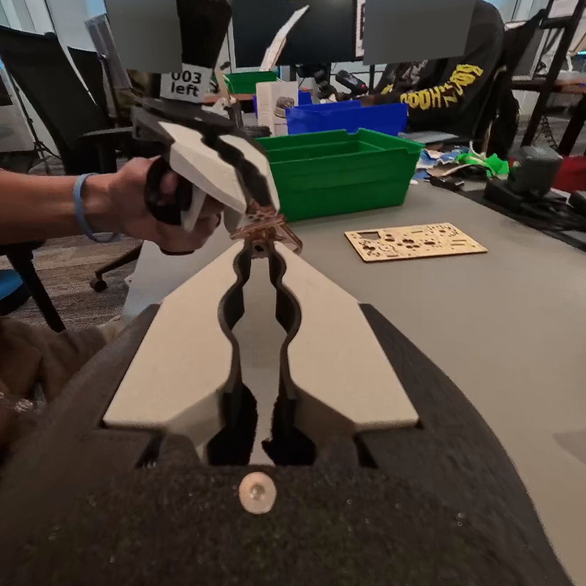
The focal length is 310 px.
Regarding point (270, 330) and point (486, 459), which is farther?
point (270, 330)

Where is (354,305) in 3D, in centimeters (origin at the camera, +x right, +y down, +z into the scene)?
(1.8, 0.3, 9.7)

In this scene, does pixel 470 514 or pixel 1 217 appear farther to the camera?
pixel 1 217

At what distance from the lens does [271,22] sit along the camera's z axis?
3029 mm

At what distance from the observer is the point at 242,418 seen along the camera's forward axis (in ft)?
0.78

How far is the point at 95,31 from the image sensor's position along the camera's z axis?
141.4cm

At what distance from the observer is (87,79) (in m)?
1.77

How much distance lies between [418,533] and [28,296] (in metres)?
1.91

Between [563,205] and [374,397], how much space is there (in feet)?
1.91

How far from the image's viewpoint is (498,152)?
4.656 ft

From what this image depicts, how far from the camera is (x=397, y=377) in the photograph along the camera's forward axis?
0.251 ft

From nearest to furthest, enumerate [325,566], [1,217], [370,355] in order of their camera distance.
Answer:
[325,566]
[370,355]
[1,217]

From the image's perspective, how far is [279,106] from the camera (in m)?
1.02

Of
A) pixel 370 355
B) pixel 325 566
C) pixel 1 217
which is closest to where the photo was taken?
pixel 325 566

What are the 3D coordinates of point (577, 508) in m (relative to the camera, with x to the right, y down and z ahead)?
(0.158, 0.120, 0.201)

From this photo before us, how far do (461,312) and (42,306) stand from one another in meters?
0.80

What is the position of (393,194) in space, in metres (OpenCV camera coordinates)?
(0.172, -0.175, 0.560)

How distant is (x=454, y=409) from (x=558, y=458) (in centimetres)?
21.9

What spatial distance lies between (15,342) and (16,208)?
0.14 metres

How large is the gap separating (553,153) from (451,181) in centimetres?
15.5

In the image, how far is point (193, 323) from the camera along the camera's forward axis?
86mm

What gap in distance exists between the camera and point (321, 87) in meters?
1.30
